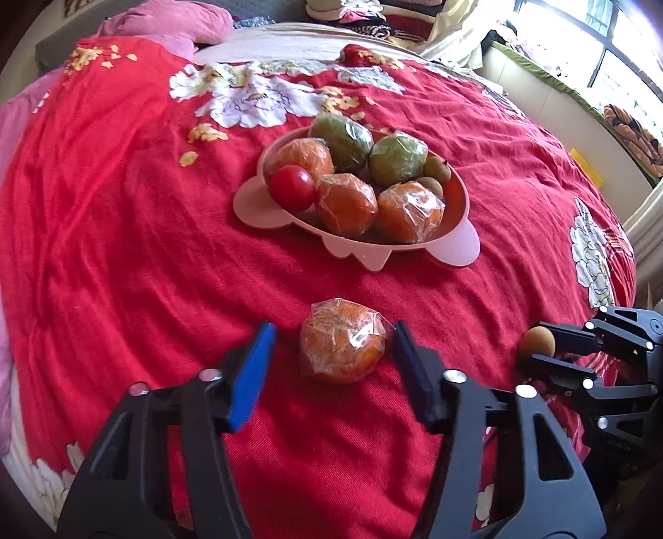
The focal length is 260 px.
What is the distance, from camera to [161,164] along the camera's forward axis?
6.51 inches

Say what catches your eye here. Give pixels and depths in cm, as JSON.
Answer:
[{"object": "wrapped orange", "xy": [341, 350], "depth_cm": 9.8}]

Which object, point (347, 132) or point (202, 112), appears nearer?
point (347, 132)

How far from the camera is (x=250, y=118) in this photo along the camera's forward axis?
0.210m

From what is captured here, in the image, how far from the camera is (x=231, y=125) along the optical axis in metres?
0.201

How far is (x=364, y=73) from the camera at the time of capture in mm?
309

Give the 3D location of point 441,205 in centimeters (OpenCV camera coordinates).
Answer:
(7.3, -3.9, 15.4)

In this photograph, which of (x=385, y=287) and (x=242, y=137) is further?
(x=242, y=137)

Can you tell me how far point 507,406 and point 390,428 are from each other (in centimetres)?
6.0

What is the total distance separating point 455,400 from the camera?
0.064m

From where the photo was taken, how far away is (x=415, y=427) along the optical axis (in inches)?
4.02

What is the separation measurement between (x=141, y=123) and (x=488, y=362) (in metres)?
0.398

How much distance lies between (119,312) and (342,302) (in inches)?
5.22

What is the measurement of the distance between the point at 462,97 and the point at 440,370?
482mm

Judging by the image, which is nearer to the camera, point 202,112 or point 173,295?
point 173,295

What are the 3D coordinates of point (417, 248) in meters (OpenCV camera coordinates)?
(0.049, -0.010, 0.139)

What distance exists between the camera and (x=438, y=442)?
0.098 metres

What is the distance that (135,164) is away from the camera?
0.168 meters
